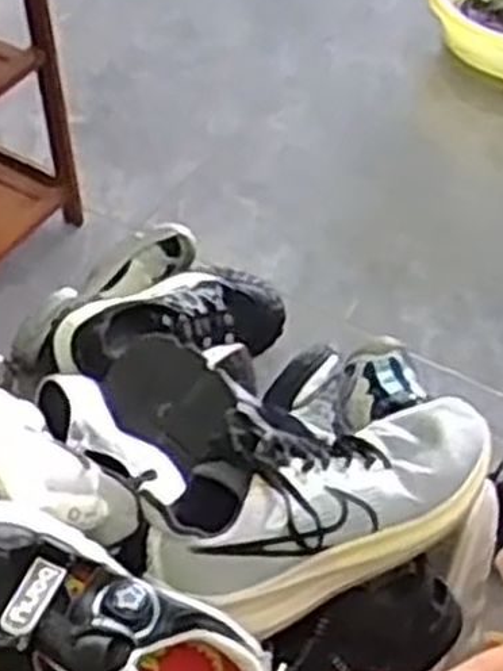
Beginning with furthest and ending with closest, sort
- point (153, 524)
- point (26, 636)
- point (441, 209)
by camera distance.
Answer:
point (441, 209) → point (153, 524) → point (26, 636)

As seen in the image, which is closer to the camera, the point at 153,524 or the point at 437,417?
the point at 153,524

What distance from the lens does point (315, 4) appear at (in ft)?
4.87

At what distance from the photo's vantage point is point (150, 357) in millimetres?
895

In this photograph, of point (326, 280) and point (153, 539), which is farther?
point (326, 280)

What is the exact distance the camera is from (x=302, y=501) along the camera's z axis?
69.0 cm

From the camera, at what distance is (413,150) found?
1303mm

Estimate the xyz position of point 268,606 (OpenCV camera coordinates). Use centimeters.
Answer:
(1.1, 17.3, 66.8)

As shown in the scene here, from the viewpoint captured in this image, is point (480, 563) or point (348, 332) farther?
point (348, 332)

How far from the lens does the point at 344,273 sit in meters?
1.18

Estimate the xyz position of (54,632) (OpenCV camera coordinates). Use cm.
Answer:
(-10.5, 15.9, 55.8)

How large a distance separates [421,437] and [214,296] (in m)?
0.34

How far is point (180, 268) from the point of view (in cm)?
110.0

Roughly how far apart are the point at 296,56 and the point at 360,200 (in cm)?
28.6

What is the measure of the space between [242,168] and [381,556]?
2.240 ft

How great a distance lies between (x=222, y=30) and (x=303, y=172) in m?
0.29

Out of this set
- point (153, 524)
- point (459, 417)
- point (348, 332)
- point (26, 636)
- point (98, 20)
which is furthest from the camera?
point (98, 20)

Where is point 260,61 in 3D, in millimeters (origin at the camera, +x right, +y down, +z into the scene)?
(11, -353, 1406)

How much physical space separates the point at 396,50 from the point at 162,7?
33.9 cm

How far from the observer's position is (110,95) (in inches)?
54.56

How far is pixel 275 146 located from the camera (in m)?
1.30

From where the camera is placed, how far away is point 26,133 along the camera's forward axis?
128.4 cm

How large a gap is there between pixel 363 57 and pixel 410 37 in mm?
84
